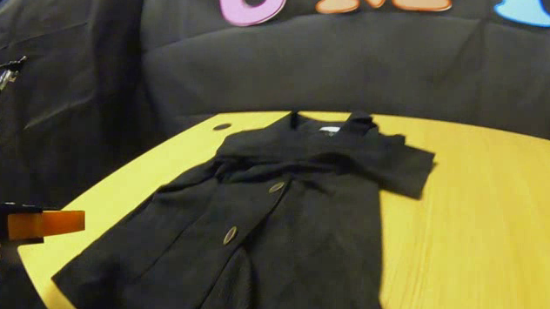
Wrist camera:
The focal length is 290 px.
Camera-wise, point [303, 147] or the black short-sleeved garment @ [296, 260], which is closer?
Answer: That's the black short-sleeved garment @ [296, 260].
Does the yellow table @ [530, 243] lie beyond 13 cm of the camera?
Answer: Yes.
